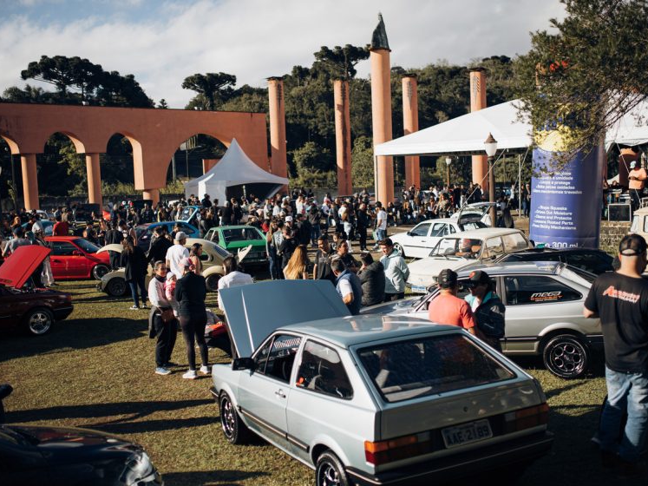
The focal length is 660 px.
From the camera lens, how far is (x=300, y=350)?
5.49 m

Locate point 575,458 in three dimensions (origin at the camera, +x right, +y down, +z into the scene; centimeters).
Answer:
(223, 191, 586)

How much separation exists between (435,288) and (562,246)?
20.9 feet

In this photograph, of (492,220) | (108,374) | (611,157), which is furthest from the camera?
(611,157)

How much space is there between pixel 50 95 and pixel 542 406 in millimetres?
74646

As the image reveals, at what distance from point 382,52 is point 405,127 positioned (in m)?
6.77

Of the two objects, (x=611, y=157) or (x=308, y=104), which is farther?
(x=308, y=104)

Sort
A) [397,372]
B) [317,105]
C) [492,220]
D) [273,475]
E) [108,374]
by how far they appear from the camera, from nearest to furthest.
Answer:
[397,372] → [273,475] → [108,374] → [492,220] → [317,105]

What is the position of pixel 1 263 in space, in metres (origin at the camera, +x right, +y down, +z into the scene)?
(-8.11, 0.51, 16.57)

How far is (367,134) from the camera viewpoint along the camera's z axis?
62201 mm

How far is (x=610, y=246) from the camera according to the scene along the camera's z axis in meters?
18.8

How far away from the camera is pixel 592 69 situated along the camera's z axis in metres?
12.7

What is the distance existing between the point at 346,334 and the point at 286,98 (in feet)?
206

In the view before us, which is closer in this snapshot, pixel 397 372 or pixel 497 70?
pixel 397 372

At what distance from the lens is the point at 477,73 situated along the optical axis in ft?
110

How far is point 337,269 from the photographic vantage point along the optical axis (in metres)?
9.37

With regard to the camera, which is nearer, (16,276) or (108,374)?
(108,374)

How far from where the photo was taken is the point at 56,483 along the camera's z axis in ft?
13.4

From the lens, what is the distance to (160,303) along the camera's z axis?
947cm

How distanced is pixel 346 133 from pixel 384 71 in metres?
9.59

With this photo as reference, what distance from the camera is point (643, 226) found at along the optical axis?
14374 millimetres

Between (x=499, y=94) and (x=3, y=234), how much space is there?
4629cm

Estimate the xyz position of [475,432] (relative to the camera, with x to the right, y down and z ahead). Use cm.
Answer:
(107, 133, 465)
